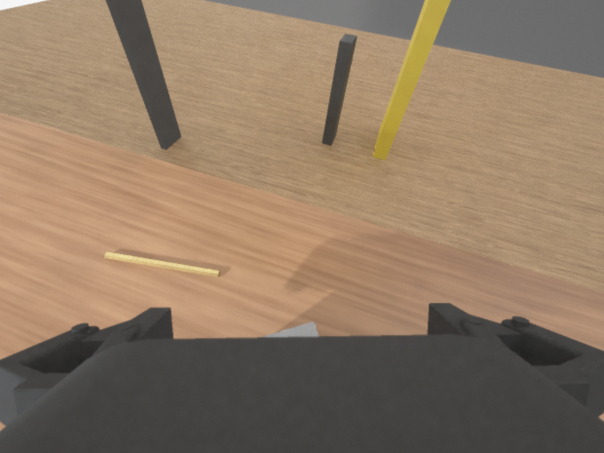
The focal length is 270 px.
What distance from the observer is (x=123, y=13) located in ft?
3.711

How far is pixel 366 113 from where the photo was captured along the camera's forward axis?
2.173 meters

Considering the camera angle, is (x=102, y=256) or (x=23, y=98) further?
(x=23, y=98)

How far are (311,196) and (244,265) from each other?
4.444 feet

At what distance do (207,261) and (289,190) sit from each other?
4.498ft

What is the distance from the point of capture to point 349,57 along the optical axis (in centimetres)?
141.0

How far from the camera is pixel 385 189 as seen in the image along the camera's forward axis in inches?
63.18

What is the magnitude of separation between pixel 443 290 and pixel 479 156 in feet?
7.159

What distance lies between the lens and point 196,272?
16.3cm

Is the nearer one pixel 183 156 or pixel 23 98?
pixel 183 156

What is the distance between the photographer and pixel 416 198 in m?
1.581

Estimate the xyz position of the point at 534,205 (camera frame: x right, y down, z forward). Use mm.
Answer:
(1416, -132, 1640)

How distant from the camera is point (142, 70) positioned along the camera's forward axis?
1.310 meters

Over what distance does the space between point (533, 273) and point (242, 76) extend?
8.906 ft

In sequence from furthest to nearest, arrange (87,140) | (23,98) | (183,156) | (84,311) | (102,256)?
1. (23,98)
2. (183,156)
3. (87,140)
4. (102,256)
5. (84,311)

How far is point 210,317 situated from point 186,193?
10.4 cm

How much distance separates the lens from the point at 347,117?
6.906 ft

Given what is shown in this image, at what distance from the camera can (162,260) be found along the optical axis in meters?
0.169

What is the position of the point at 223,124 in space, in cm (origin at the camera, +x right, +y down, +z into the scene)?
(-56.6, -73.5, 188.8)

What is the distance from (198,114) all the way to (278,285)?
211.1 cm

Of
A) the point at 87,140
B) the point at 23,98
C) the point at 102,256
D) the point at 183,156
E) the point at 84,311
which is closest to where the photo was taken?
the point at 84,311

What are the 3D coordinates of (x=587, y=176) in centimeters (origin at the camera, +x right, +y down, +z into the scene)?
(199.8, -34.9, 188.4)
